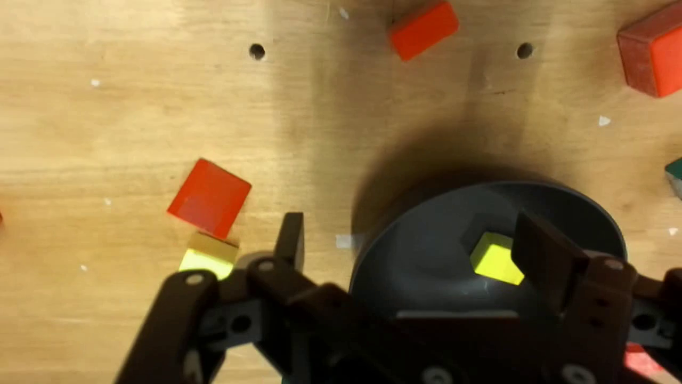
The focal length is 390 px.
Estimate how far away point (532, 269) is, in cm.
14.7
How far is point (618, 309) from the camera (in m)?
0.089
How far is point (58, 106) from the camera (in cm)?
24.8
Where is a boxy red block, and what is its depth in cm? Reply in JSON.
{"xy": [429, 25], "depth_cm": 20.5}
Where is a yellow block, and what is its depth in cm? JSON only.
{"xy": [493, 264], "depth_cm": 28.5}
